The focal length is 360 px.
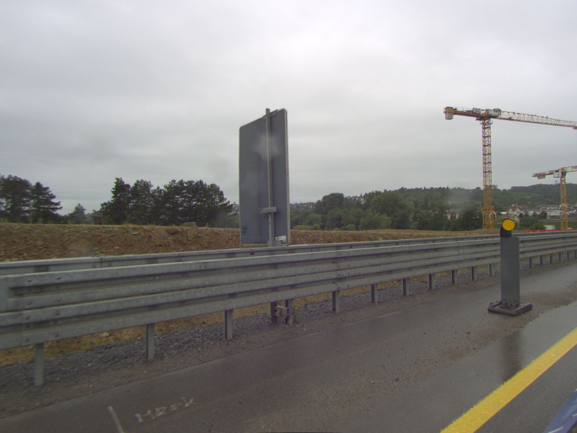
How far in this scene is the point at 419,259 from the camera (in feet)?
23.2

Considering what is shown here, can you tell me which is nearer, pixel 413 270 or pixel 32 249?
pixel 413 270

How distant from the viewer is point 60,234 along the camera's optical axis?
34.7ft

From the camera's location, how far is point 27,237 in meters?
10.0

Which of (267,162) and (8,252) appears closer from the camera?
(267,162)

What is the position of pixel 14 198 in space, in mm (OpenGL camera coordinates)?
(-56654, 3661, -76009)

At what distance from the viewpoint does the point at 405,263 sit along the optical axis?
6836 millimetres

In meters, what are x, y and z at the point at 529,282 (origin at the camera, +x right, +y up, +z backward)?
(5.64, -1.49, -8.20)

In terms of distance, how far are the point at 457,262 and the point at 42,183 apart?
94056 mm

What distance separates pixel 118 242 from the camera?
433 inches

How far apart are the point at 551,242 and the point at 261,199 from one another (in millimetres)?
11284

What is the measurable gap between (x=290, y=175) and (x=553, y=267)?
9.94 m

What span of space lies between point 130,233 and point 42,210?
278 feet

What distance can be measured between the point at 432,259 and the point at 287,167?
397cm

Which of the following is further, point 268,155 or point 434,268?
point 434,268

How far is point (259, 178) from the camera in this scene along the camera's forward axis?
233 inches

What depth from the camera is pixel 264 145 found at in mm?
5802

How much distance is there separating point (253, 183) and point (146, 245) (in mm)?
6849

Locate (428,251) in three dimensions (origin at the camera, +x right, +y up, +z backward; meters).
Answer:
(2.94, -0.70, -7.43)

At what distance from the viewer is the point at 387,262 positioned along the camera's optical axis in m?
6.51

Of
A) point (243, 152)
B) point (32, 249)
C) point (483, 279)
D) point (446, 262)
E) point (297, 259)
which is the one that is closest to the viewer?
point (297, 259)

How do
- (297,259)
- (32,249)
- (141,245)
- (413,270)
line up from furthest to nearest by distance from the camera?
(141,245) → (32,249) → (413,270) → (297,259)

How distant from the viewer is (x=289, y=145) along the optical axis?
213 inches
